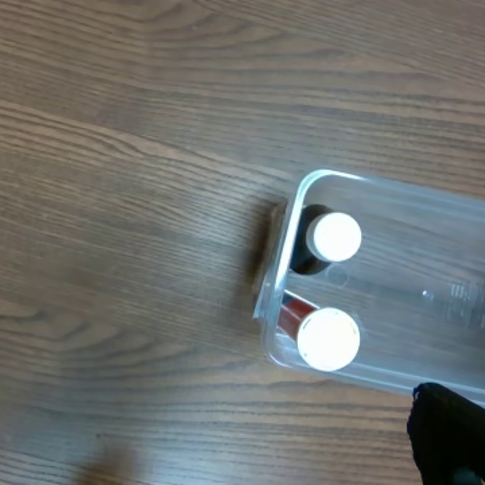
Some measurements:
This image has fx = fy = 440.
How much reach is still needed along the approach axis to get level with the container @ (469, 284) in meters? Just the number. 0.261
how far do I still have to push forward to be even with the white cap @ (328, 334)
I need it in meters. Just the number. 0.120
Which way is the white cap @ (328, 334) from the fingertips, left or right, and how far in meters? right: 0.070
State the lateral offset of the container with respect to the gripper tips. I need it in meters. right: 0.240
